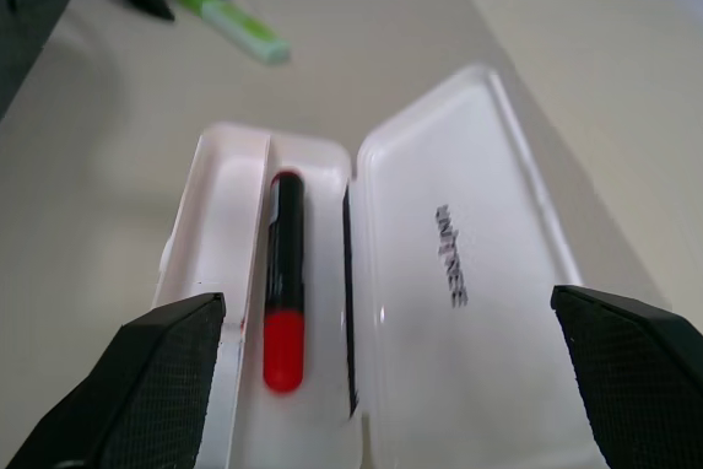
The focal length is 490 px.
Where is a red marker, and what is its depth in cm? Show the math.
Location: (285, 281)
Edge pixels: (266, 282), (303, 282)
Apparent size = 303 - 266 = 37 px
True size ≈ 1.6 cm
Distance from the camera = focal length · true size / apparent size = 490 · 1.6 / 37 = 21.2 cm
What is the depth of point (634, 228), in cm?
32.8
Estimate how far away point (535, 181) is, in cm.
18.1
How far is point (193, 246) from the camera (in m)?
0.24
